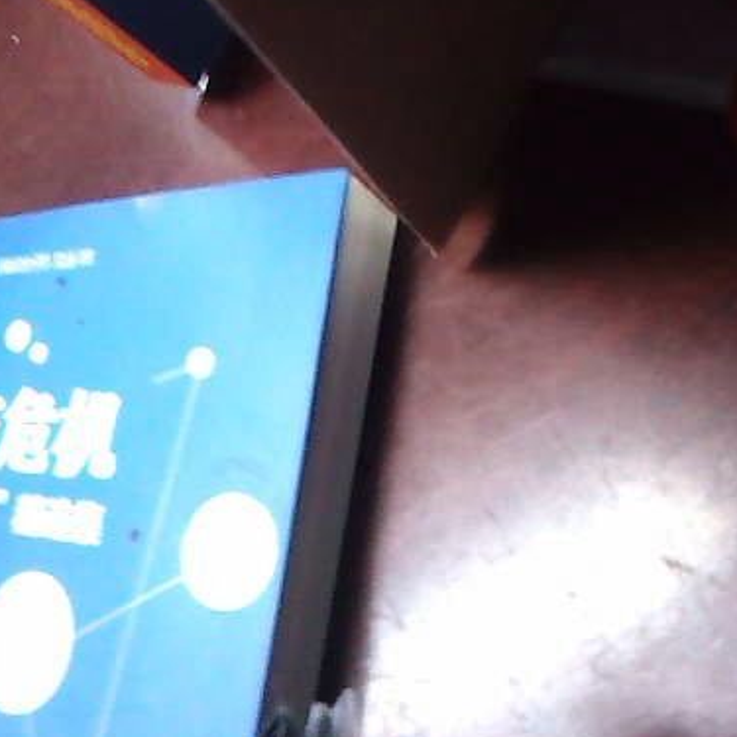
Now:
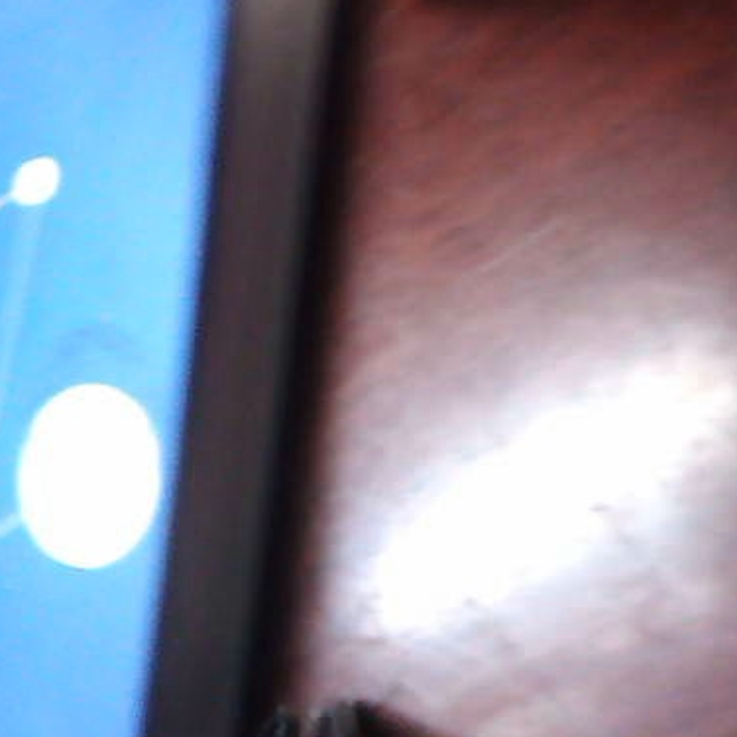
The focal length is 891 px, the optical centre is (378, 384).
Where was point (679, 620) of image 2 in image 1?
[617, 664]
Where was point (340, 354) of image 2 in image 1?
[407, 489]
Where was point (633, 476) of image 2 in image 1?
[593, 575]
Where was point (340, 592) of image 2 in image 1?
[402, 648]
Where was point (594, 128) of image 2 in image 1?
[574, 360]
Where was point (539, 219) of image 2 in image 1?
[539, 412]
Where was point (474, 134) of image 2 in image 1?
[500, 355]
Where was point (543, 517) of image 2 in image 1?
[537, 600]
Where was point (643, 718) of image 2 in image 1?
[595, 727]
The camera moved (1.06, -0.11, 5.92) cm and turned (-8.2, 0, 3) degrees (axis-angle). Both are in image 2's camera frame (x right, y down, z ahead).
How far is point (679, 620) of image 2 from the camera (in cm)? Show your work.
Same point in image 1: (617, 664)
Lens distortion: small
With the camera's turn undone = (617, 664) rotated by (8.2, 0, -3) degrees = (620, 517)
Disparity in y = 517 − 620 = -103 px
Pixels from centre = 517 − 384 = 133 px
Depth = (focal length × move down − pixels from centre × move ahead) / disparity = (891 × (-0.11) − 133 × 5.92) / (-103) = (-98.01 − 787.36) / (-103) = -885.37 / (-103) = 8.6 cm
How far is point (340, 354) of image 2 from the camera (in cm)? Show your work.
Same point in image 1: (407, 489)
Lens distortion: small
With the camera's turn undone = (407, 489) rotated by (8.2, 0, -3) degrees = (409, 359)
Disparity in x = 409 − 340 = 69 px
Pixels from centre = 409 − 378 = 31 px
Depth = (focal length × move right − pixels from centre × move ahead) / disparity = (891 × 1.06 − 31 × 5.92) / 69 = (944.46 − 183.52) / 69 = 760.94 / 69 = 11.0 cm
